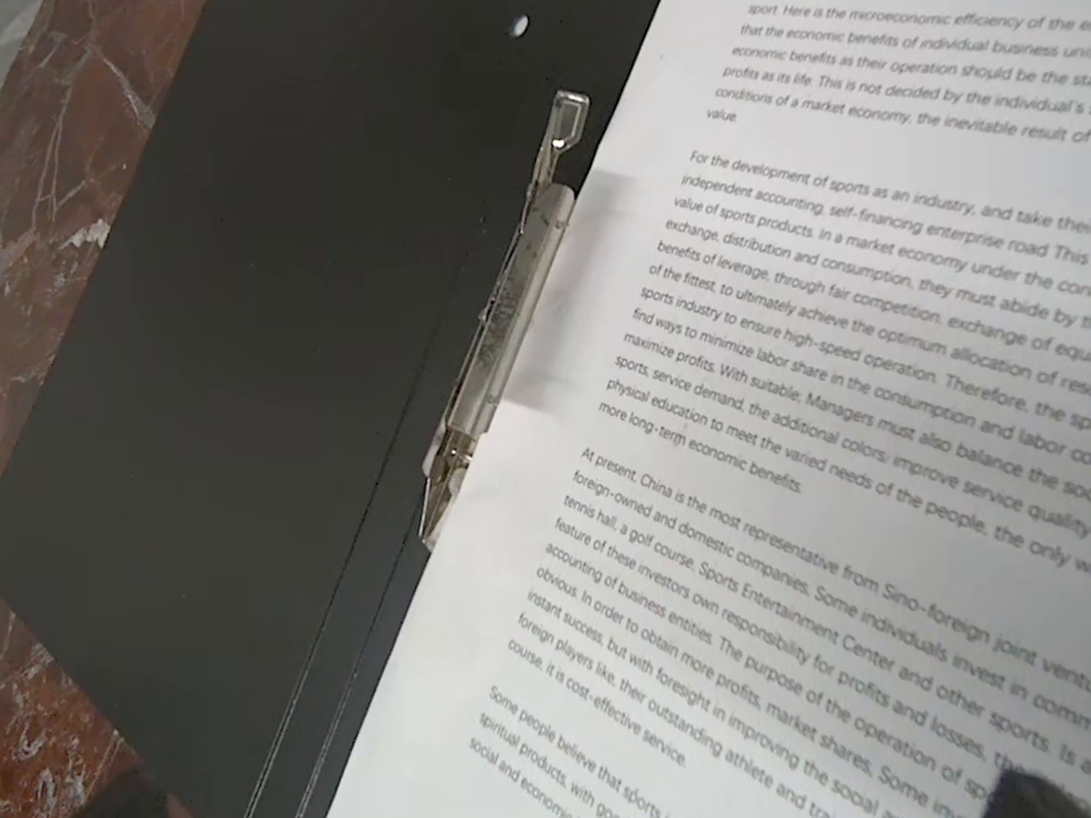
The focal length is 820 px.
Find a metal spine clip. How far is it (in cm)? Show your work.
Position in the image: (495, 346)
Edge pixels: (423, 543), (583, 96)
Size in the image = sqrt((583 - 423)**2 + (543 - 96)**2) = 475 px
Physical size ~ 13.4 cm
Depth = focal length * physical size / size in the image = 820 * 13.4 / 475 = 23.1 cm
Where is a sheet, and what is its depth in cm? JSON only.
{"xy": [1089, 382], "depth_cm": 16.7}
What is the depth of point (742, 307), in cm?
21.3
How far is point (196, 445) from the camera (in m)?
0.319
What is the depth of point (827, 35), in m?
0.223
